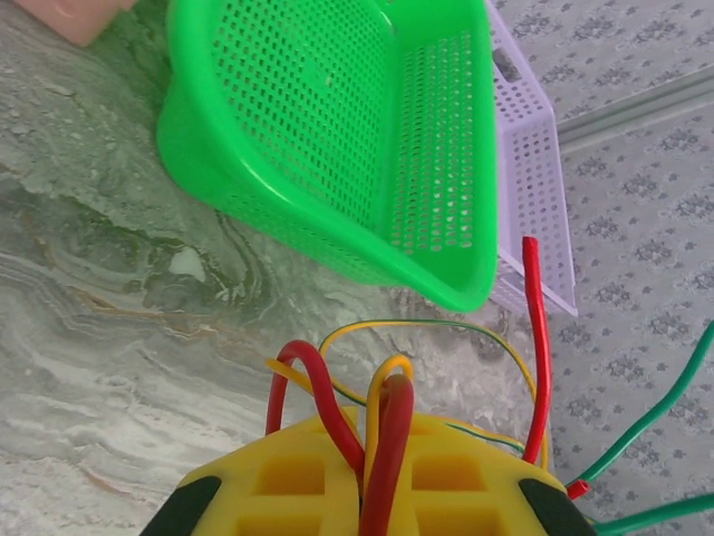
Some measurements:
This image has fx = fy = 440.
| direct distance the spot at (376, 24)–the spot at (514, 180) (centimetres) | 33 |
| closer one (the spot at (468, 17), the spot at (514, 180)) | spot at (468, 17) |
| distance from camera to the spot at (132, 389) (centimetres) | 21 |
| nearest to cam (the spot at (254, 451)|the spot at (578, 392)) | spot at (254, 451) |
